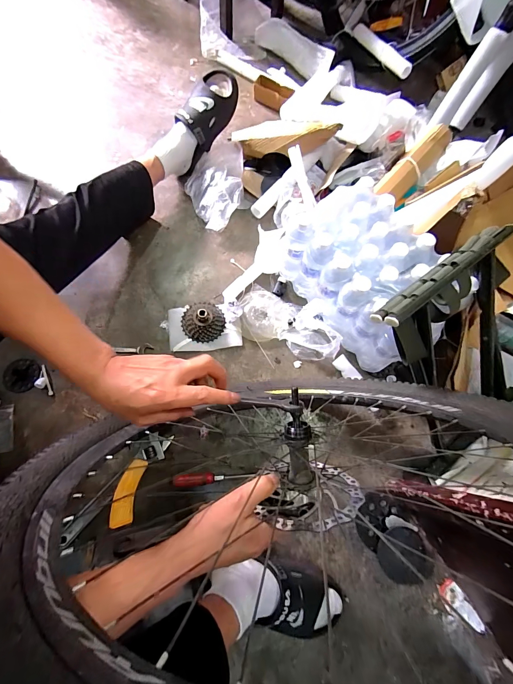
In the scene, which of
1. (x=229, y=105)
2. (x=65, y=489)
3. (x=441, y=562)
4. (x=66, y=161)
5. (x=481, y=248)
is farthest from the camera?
(x=66, y=161)

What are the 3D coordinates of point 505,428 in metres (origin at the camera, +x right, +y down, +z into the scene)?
(0.325, 0.112, 0.396)

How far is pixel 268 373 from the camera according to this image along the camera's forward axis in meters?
0.742

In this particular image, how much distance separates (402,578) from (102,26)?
6.248 feet

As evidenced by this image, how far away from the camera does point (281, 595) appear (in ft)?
1.686

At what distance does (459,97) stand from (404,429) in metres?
0.996

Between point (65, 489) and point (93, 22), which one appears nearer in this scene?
point (65, 489)

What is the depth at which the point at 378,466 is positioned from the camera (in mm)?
691

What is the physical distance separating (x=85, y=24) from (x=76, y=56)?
0.103m

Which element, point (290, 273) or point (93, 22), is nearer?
point (290, 273)

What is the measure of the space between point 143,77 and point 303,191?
0.714 meters

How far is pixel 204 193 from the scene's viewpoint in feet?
2.719

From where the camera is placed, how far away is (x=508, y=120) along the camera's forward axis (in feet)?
3.516

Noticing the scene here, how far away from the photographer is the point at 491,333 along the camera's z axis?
0.636 m

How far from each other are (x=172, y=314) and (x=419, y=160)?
2.679ft

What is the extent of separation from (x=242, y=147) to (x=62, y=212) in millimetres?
540

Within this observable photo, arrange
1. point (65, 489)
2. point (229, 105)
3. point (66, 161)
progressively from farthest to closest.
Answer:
point (66, 161) → point (229, 105) → point (65, 489)

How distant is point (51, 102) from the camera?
52.34 inches

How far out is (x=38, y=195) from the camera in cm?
86.2

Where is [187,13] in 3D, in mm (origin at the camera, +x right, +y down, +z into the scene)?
(-257, -1229, 1136)

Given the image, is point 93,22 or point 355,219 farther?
point 93,22

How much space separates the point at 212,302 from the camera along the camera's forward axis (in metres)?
0.789

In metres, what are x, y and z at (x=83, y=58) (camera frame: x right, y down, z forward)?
(-0.649, -1.060, 1.139)
